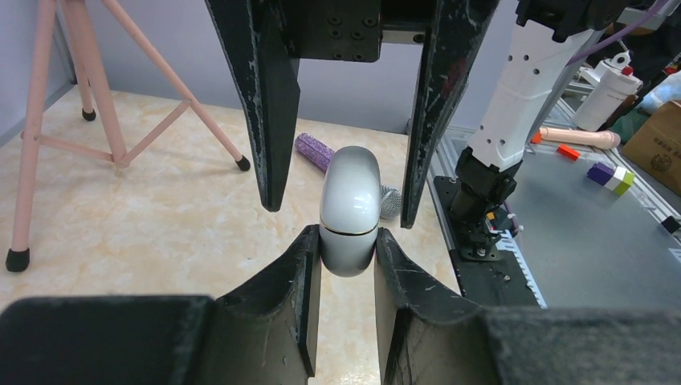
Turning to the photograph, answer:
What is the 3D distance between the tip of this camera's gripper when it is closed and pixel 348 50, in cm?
8.4

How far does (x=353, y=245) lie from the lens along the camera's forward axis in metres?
0.124

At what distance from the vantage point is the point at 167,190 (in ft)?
1.743

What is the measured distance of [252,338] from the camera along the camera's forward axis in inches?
1.86

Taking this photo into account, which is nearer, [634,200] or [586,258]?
[586,258]

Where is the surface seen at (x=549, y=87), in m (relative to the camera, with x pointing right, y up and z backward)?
(0.247, 0.127, -0.417)

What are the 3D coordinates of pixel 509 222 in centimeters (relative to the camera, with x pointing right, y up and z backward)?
(29.6, -5.4, -62.5)

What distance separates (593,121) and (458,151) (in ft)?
1.705

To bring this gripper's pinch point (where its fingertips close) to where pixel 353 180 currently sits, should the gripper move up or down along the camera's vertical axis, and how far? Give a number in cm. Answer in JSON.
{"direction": "up", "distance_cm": 2.4}

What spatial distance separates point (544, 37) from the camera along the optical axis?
364 millimetres

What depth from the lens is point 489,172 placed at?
1.643ft

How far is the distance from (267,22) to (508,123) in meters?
0.411

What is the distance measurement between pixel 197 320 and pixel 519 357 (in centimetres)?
3.1

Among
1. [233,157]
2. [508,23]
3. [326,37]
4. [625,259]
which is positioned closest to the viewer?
[326,37]

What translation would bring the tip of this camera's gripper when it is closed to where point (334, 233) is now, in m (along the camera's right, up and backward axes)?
(-0.004, 0.005, 0.026)

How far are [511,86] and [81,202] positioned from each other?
595mm

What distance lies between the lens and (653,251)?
0.656 meters

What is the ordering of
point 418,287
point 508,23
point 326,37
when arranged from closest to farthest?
point 418,287 < point 326,37 < point 508,23

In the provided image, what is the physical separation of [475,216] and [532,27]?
30.1 cm

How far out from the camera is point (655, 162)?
2439 mm

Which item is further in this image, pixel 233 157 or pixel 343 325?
pixel 233 157

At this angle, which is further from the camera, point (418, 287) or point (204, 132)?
point (204, 132)

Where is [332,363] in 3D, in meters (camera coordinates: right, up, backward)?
(-0.015, -0.195, -0.394)

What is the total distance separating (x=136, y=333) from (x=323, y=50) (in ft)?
0.491

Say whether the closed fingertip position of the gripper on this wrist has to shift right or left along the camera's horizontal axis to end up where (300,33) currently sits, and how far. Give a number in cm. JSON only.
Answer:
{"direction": "left", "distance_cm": 2.0}

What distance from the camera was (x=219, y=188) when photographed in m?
0.557

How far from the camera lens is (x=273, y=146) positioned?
0.437 feet
